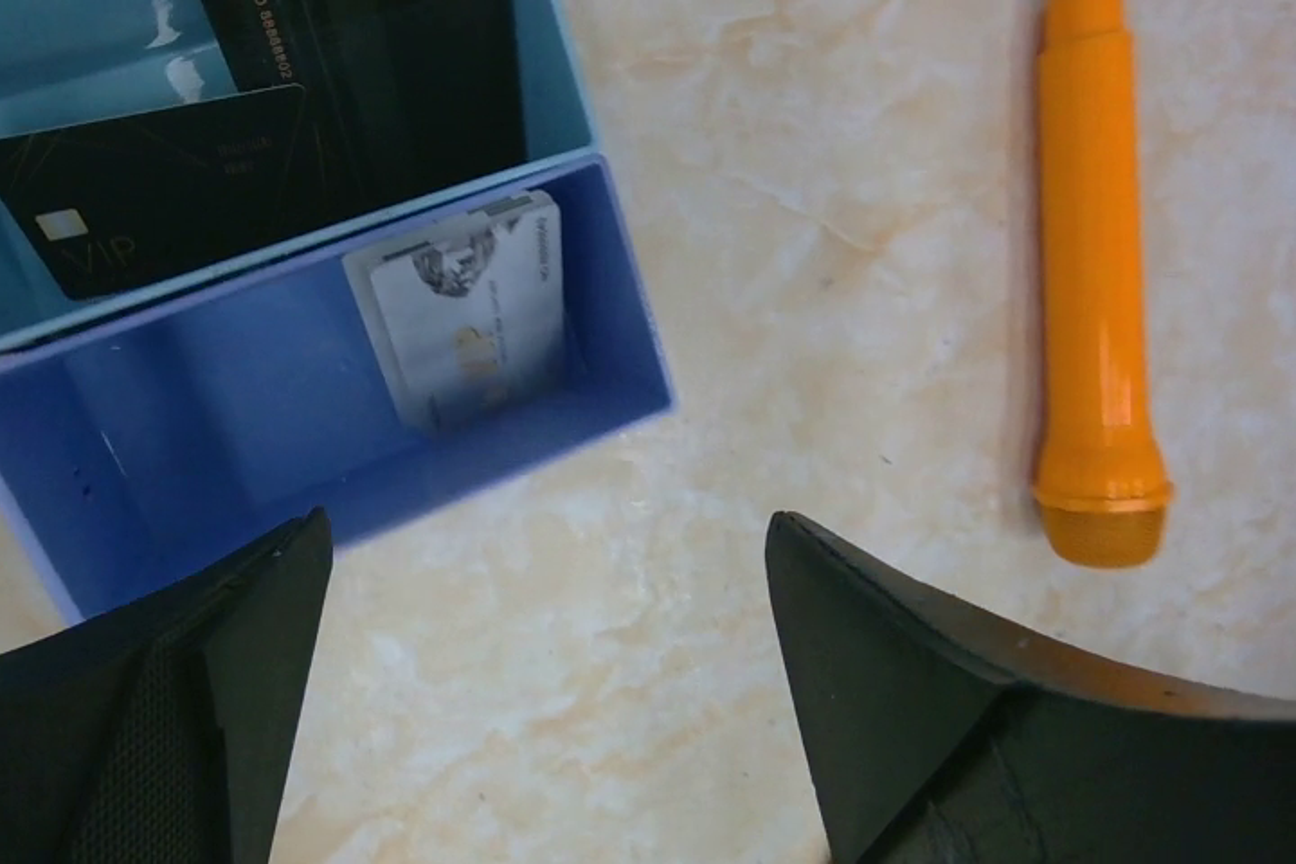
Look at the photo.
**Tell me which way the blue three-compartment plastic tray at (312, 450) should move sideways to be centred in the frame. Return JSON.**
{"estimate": "right"}

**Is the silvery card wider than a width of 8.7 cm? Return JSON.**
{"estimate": false}

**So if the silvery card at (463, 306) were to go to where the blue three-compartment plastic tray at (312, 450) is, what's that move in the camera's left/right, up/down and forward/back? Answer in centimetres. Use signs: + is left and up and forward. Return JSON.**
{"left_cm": 5.6, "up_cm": -4.3, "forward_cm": 3.7}

